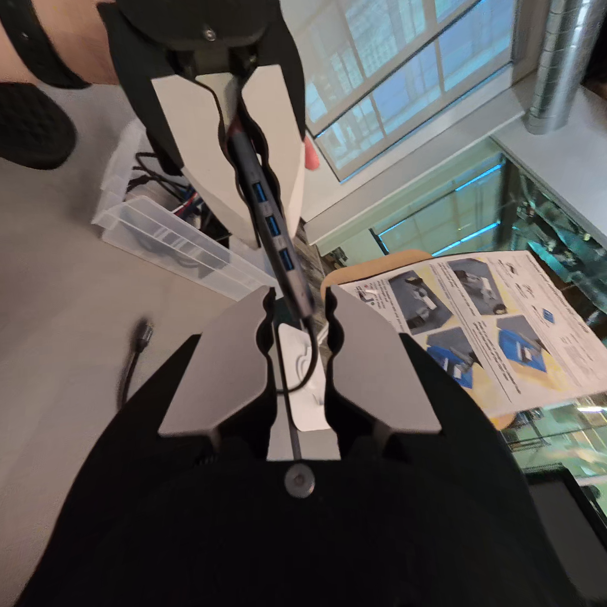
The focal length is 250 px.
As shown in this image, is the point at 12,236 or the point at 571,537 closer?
the point at 12,236

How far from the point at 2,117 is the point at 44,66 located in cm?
15.2

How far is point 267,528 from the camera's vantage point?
0.044 metres

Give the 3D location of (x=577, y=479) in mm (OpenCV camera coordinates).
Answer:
(2813, 1804, 2612)

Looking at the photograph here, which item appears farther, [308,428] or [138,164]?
[308,428]

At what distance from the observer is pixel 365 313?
0.352 ft

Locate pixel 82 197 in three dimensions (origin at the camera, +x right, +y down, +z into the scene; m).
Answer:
(-0.274, -0.132, 0.317)

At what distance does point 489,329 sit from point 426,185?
3.523 meters

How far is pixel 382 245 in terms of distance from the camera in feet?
15.558

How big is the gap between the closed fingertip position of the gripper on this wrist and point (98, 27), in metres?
0.215

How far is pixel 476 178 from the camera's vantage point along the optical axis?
3873 mm

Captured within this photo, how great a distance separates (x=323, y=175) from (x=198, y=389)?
359.1 cm

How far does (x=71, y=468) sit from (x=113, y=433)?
0.752 ft

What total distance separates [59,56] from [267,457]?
466 mm

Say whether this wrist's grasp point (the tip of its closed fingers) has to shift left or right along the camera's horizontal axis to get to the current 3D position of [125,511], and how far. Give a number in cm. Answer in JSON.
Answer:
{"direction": "left", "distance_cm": 3.3}

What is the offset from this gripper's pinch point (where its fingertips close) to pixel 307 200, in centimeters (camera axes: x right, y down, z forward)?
(6.0, -141.1, 336.2)

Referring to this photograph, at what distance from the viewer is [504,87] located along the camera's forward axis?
2.761 metres

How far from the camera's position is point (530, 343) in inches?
16.35

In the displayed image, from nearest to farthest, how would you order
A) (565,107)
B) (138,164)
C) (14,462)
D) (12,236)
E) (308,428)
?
1. (14,462)
2. (12,236)
3. (138,164)
4. (308,428)
5. (565,107)

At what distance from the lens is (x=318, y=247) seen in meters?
3.961

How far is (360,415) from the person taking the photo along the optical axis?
0.219 feet

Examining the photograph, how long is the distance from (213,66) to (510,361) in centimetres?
50.3

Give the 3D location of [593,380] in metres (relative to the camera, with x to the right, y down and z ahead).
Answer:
(0.449, 0.120, 0.394)

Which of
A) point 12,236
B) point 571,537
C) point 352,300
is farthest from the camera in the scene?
point 571,537

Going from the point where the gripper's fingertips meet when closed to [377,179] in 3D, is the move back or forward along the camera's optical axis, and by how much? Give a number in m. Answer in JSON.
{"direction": "forward", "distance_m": 3.216}

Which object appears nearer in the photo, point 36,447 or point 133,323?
point 36,447

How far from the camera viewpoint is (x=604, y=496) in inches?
154.49
